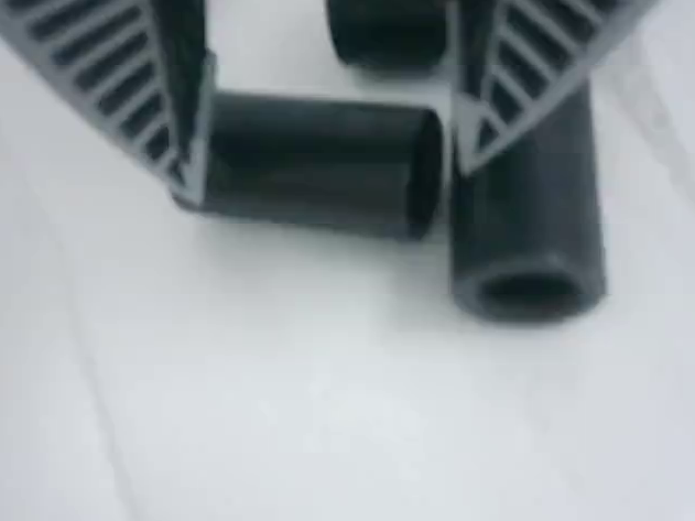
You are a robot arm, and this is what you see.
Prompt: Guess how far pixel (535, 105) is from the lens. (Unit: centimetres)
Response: about 7.9 centimetres

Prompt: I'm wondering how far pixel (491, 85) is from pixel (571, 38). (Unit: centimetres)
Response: about 1.5 centimetres

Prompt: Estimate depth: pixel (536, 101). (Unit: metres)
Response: about 0.078 metres

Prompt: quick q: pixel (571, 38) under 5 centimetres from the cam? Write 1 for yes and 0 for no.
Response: 0

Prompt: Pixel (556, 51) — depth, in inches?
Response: about 2.8 inches

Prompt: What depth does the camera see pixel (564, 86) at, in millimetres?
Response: about 74 millimetres

